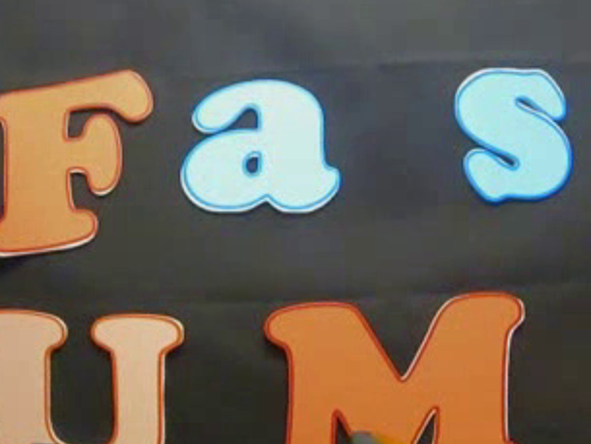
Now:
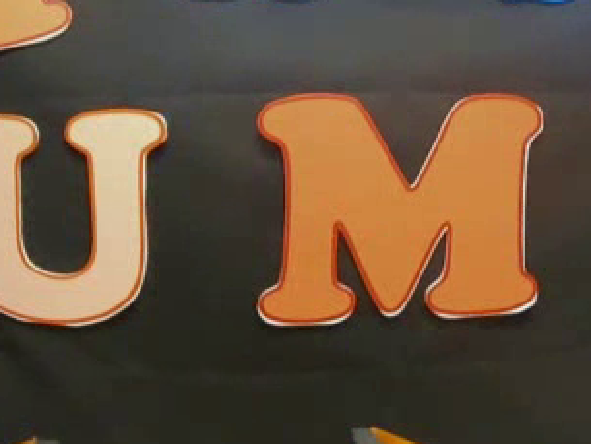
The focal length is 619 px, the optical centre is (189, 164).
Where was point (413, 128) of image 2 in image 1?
[405, 329]
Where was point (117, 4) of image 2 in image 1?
[138, 215]
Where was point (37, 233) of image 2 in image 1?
[64, 415]
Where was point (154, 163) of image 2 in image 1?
[171, 361]
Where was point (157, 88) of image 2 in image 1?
[175, 294]
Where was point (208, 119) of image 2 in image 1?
[220, 324]
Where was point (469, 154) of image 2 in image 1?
[456, 346]
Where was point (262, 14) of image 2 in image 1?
[270, 228]
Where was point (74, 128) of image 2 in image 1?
[99, 329]
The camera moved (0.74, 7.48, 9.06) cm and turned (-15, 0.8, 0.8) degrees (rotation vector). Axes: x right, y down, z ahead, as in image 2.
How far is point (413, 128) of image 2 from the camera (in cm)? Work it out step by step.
Match in image 1: (405, 329)
Lens distortion: too large to triangulate
Estimated depth ~ 65.3 cm
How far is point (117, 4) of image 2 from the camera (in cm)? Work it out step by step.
Match in image 1: (138, 215)
Lens distortion: too large to triangulate
Estimated depth ~ 69.6 cm
